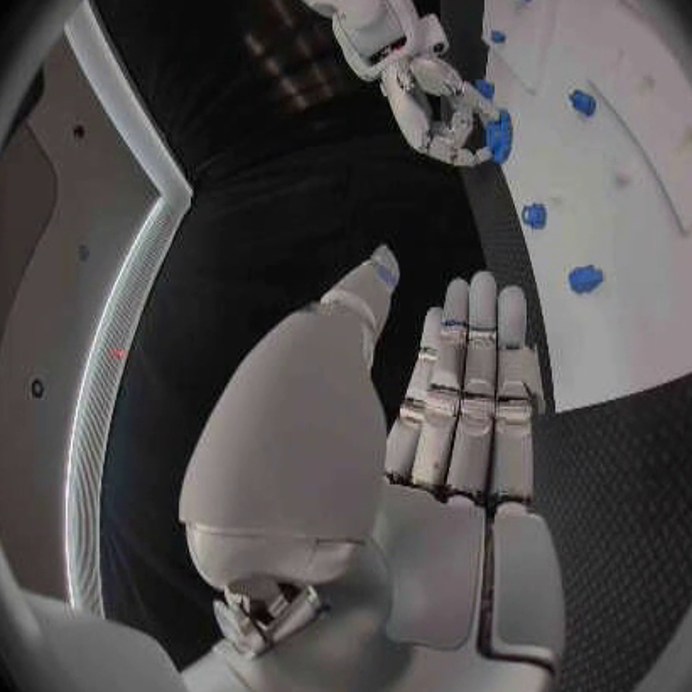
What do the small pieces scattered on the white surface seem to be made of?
They seem to be made of plastic.
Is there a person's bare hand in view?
No, there is no bare human hand in view.
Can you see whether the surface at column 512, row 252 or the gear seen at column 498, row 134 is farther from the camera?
surface at column 512, row 252
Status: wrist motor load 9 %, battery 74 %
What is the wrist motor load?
The wrist motor load is 9 %.
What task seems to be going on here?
Picking up small blue parts
